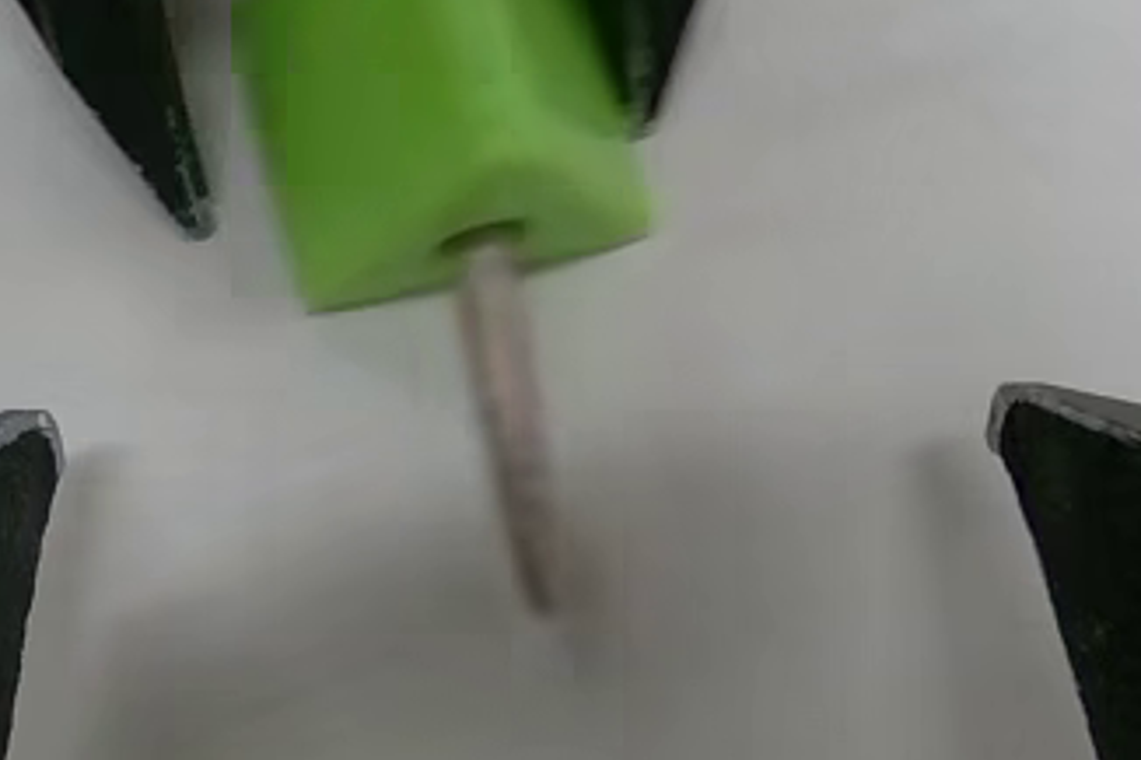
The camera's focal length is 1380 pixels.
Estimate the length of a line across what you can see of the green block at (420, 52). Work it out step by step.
Real size ≈ 2.9 cm
Edges: (252, 97), (587, 9)
Size in the image = √((587 - 252)² + (97 - 9)²) = 346 px
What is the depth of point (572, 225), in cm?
11.0
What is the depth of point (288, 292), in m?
0.117
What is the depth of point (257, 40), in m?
0.117
